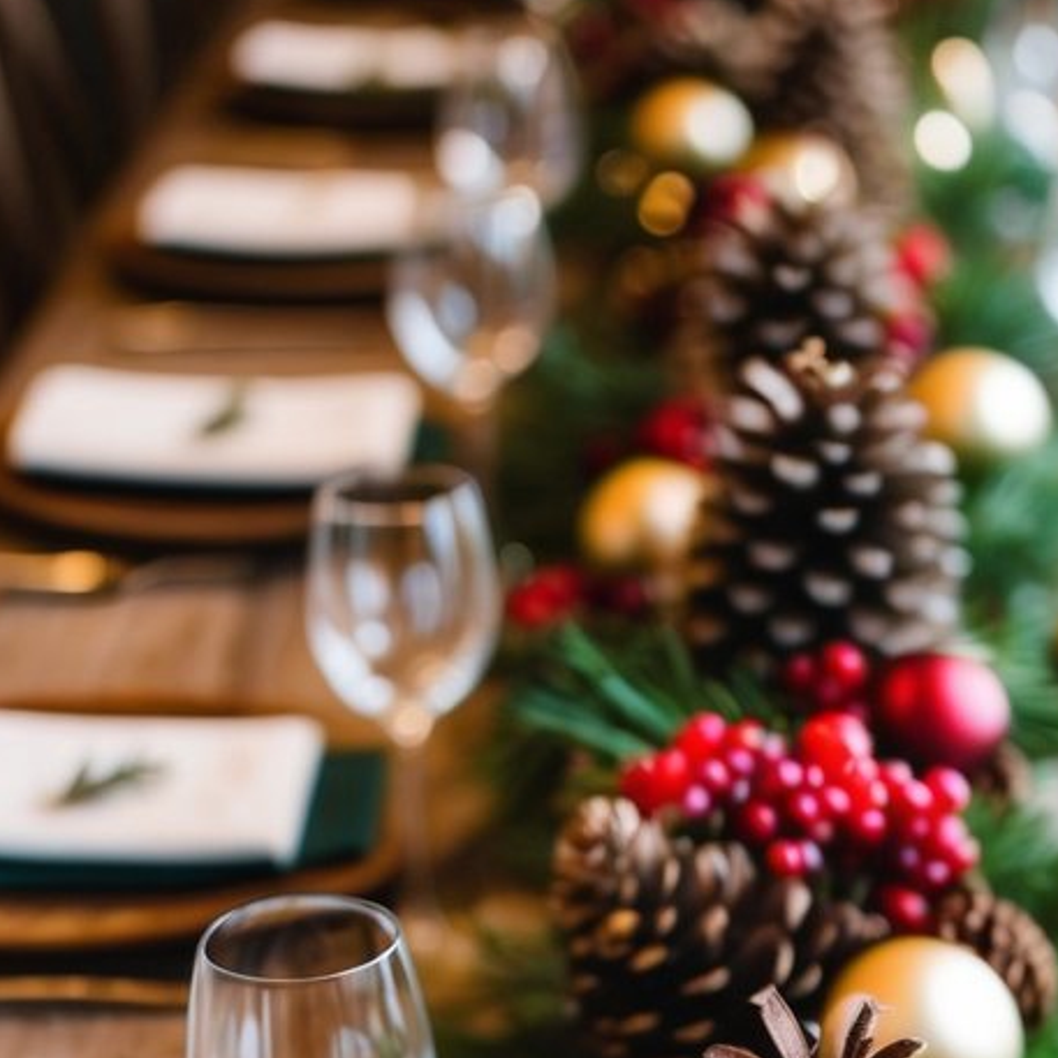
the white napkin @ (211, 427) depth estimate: 1.98 m.
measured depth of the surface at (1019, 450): 1.84 m.
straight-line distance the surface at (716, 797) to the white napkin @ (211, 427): 0.65 m.
